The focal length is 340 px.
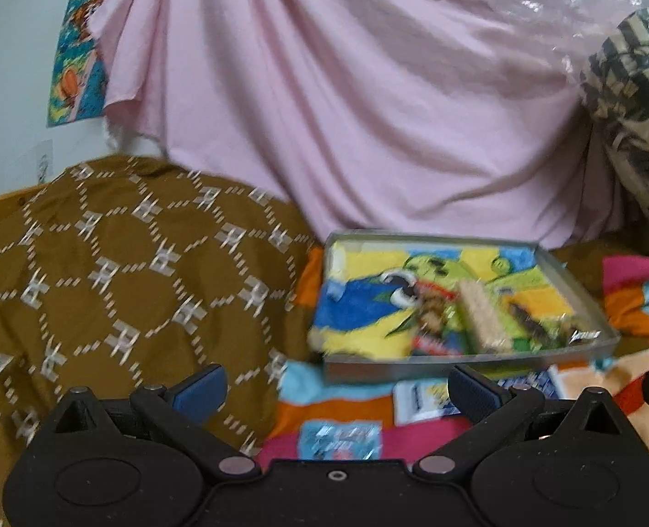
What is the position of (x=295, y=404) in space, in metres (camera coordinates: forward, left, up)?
(0.306, 0.028, -0.133)

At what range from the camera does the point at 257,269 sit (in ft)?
1.155

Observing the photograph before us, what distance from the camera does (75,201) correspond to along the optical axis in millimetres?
310

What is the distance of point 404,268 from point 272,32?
16.85 inches

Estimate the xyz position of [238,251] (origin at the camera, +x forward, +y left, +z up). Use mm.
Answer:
(352, 90, 13)

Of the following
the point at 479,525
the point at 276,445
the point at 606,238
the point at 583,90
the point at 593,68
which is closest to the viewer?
the point at 479,525

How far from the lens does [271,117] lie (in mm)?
455

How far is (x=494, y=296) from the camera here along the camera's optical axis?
0.419m

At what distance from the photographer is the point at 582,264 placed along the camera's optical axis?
406mm

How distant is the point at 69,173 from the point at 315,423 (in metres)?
0.432

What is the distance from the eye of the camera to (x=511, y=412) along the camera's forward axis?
7.3cm

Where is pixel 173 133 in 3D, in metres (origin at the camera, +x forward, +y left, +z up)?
(0.464, 0.232, 0.201)

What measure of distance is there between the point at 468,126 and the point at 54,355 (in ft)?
2.029

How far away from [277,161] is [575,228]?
53.3cm

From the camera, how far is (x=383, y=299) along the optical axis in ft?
1.377

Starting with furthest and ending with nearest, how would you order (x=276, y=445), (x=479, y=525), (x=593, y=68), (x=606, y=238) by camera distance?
1. (x=606, y=238)
2. (x=593, y=68)
3. (x=276, y=445)
4. (x=479, y=525)

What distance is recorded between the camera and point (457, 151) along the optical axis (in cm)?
48.7

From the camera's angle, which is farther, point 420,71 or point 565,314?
point 420,71

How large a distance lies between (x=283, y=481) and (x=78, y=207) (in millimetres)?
388

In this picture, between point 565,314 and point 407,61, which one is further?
point 407,61

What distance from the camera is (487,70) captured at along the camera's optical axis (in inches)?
18.23

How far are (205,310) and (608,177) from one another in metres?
0.707

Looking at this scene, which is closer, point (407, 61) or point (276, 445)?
point (276, 445)
